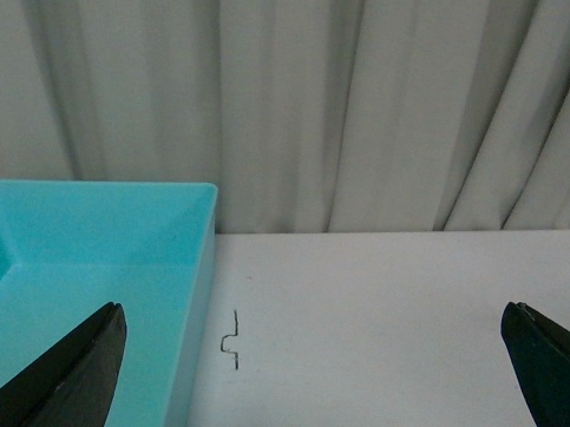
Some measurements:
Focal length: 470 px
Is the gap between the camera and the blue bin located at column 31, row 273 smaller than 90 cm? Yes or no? Yes.
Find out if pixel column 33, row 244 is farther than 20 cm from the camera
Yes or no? Yes.
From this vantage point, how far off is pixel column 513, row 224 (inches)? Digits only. 23.0
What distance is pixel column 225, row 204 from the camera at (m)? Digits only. 0.530
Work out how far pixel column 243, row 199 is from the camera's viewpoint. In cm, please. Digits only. 52.7
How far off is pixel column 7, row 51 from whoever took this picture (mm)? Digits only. 397
